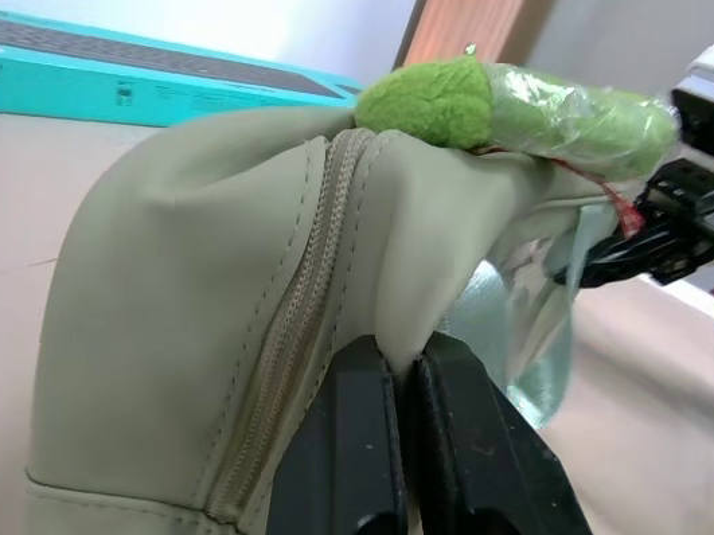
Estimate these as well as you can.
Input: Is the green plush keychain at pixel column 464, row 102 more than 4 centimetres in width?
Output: no
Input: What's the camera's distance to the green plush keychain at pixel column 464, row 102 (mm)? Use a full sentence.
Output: The camera sees the green plush keychain at pixel column 464, row 102 at a depth of 104 millimetres.
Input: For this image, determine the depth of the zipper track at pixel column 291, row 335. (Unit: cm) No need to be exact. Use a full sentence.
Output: The zipper track at pixel column 291, row 335 has a depth from the camera of 10 centimetres.
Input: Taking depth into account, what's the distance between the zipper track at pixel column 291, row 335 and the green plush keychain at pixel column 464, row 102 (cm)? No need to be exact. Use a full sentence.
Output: The Euclidean distance from the zipper track at pixel column 291, row 335 to the green plush keychain at pixel column 464, row 102 measures 6 centimetres.
